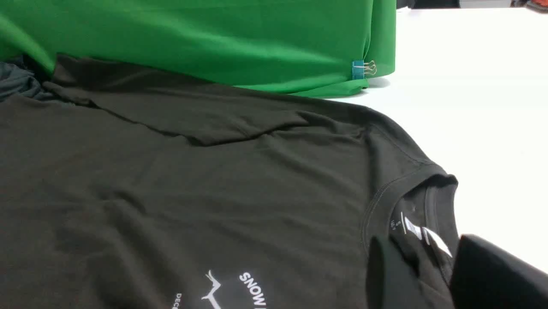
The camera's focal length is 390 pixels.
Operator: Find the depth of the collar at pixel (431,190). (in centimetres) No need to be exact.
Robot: 42
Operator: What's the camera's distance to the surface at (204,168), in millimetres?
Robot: 477
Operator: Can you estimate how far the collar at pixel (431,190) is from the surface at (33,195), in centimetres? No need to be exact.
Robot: 44
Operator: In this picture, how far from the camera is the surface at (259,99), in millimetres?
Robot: 632
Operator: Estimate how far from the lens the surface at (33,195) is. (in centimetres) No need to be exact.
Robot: 44
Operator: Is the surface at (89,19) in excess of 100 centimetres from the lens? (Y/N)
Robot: N.
